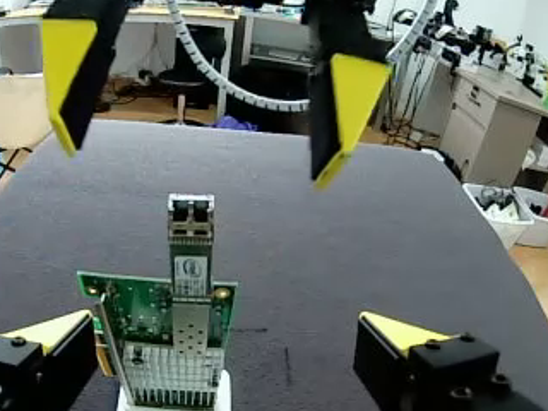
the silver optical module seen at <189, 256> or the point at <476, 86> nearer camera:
the silver optical module seen at <189, 256>
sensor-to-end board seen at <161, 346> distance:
0.16 metres
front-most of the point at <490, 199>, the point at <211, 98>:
the point at <490, 199>
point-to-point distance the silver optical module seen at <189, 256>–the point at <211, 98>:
2.44 metres
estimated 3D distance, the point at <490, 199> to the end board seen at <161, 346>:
2.02 metres
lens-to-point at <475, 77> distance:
1.65 metres
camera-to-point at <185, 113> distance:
2.39 metres
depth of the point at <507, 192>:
1.77 metres
